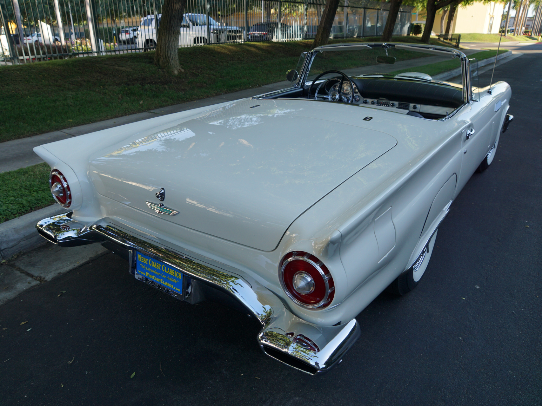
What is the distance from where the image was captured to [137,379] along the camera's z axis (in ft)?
6.52

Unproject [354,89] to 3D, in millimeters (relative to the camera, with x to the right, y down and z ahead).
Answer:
(710, -969, 3339)

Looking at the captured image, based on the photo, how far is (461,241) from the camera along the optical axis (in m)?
3.26

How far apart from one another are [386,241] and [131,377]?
1.45 metres

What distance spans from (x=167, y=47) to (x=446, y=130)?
796cm

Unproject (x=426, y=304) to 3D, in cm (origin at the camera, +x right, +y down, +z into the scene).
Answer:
(101, 66, 253)

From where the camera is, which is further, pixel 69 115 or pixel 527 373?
pixel 69 115

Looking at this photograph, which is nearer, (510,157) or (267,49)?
(510,157)

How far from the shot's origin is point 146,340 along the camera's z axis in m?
2.24

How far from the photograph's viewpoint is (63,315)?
243 cm

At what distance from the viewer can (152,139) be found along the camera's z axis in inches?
94.4

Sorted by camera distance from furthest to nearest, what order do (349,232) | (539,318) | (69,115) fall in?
(69,115) → (539,318) → (349,232)

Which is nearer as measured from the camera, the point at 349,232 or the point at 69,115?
the point at 349,232

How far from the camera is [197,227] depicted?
1888 mm

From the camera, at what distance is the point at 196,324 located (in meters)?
2.36

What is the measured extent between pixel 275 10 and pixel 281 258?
1732 centimetres

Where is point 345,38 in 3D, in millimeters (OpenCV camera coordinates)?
(4156, -9121, 21777)

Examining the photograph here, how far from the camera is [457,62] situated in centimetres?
312

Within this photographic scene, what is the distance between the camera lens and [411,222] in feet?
6.52

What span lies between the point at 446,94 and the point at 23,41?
380 inches

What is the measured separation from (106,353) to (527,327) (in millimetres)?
2419

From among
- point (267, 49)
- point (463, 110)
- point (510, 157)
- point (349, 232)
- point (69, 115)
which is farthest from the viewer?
point (267, 49)

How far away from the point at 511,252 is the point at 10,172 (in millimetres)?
4792
